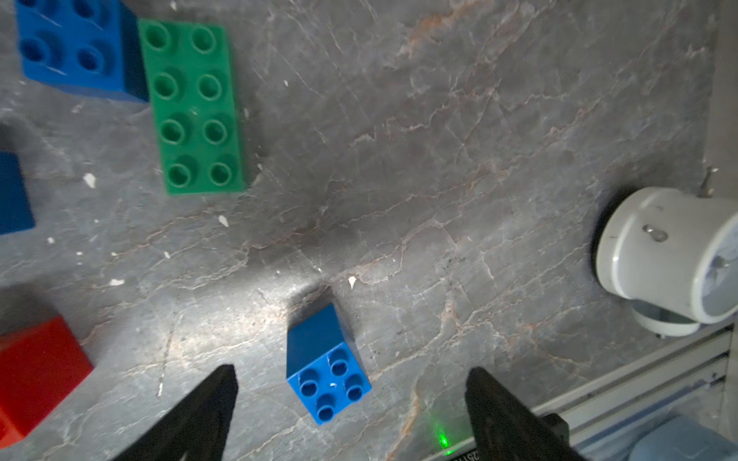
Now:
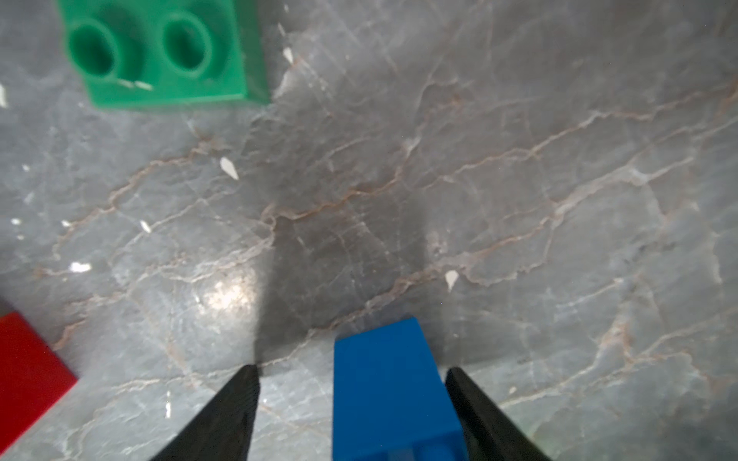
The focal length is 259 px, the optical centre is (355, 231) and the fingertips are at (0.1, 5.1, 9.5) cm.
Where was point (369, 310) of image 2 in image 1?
[305, 303]
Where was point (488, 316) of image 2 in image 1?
[375, 304]
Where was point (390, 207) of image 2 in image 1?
[314, 241]
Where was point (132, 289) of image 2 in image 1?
[150, 296]
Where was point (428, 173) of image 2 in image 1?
[333, 223]
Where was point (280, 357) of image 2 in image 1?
[247, 339]
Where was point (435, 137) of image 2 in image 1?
[336, 205]
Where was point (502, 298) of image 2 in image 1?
[382, 292]
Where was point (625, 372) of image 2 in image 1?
[459, 336]
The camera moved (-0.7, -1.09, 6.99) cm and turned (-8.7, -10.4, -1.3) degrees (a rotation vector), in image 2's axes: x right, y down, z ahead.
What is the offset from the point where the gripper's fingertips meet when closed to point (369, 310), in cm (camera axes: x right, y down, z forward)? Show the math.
In image 1: (305, 303)
Lens distortion: small
Corrected for the turn = (305, 303) rotated by (8.7, 10.4, 1.3) degrees = (352, 260)
Disparity in y = 260 − 310 = -50 px
Pixels from centre = 260 − 231 = 29 px
Depth = (focal length × move down − pixels from centre × move ahead) / disparity = (259 × (-1.09) − 29 × 6.99) / (-50) = (-282.31 − 202.71) / (-50) = -485.02 / (-50) = 9.7 cm
Right of the camera ≈ 0.5 cm
Down from the camera ≈ 2.8 cm
From the fingertips = (right, down, depth) − fingertips = (0.5, 2.8, 9.7) − (0.1, 5.1, 9.5) = (0.4, -2.3, 0.2) cm
Between the fingers? no
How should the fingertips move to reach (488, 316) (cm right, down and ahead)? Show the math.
In image 1: (375, 304)
Lens distortion: small
Corrected for the turn = (375, 304) rotated by (8.7, 10.4, 1.3) degrees = (421, 265)
Disparity in x = 421 − 488 = -67 px
Pixels from centre = 421 − 355 = 66 px
Depth = (focal length × move right − pixels from centre × move ahead) / disparity = (259 × (-0.7) − 66 × 6.99) / (-67) = (-181.3 − 461.34) / (-67) = -642.64 / (-67) = 9.6 cm
Right of the camera = (x − centre x) × depth / focal length = (488 − 355) × 9.6 / 259 = 4.9 cm
Down from the camera = (y − centre y) × depth / focal length = (316 − 231) × 9.6 / 259 = 3.2 cm
From the fingertips = (right, down, depth) − fingertips = (4.9, 3.2, 9.6) − (0.1, 5.1, 9.5) = (4.8, -1.9, 0.1) cm
Between the fingers? no
